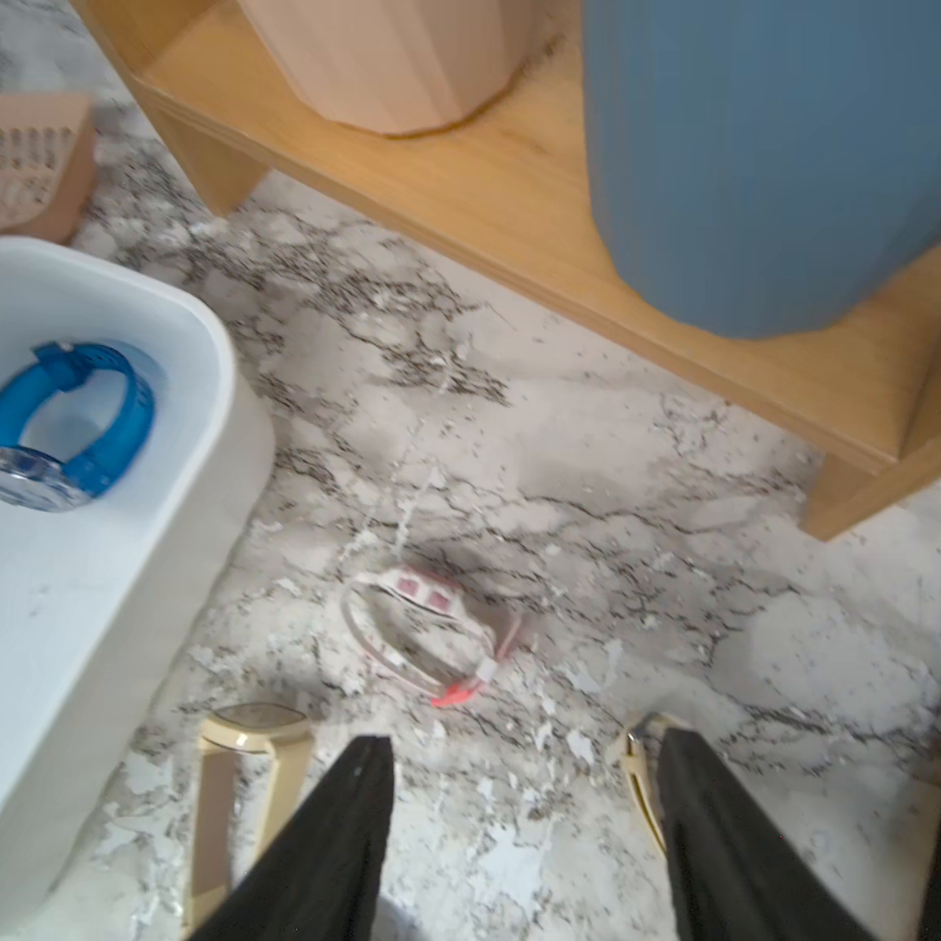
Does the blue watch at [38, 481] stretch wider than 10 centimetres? no
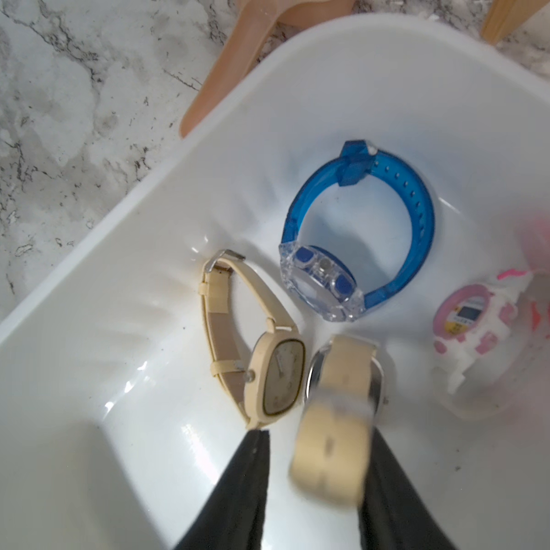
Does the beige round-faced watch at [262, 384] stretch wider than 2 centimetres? yes
